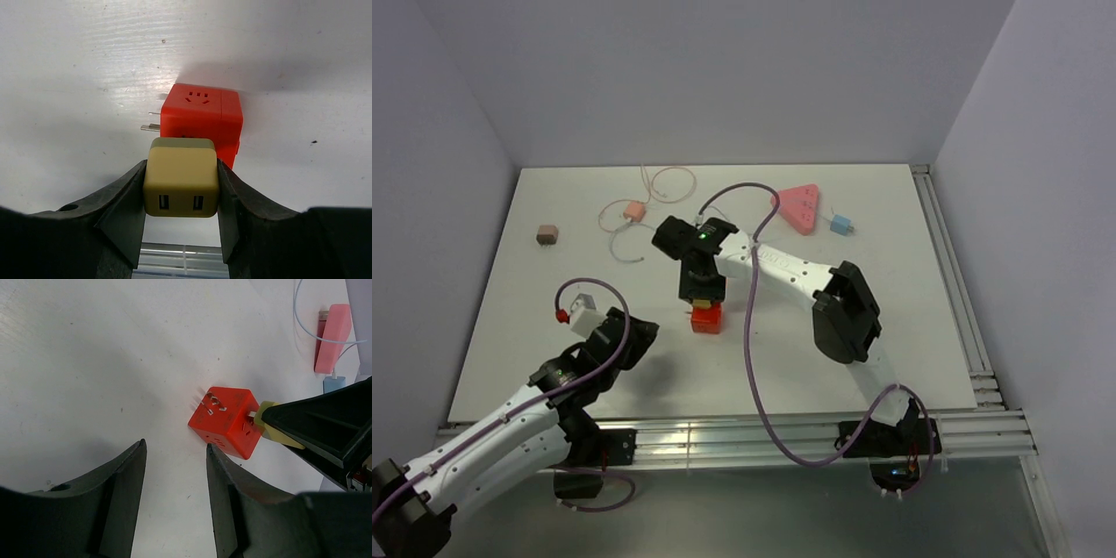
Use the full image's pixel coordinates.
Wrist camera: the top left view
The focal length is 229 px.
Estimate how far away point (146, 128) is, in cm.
23.6
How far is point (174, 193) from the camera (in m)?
0.119
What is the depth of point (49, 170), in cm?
28.4
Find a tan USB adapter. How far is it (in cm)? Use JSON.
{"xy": [181, 180], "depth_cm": 12.1}
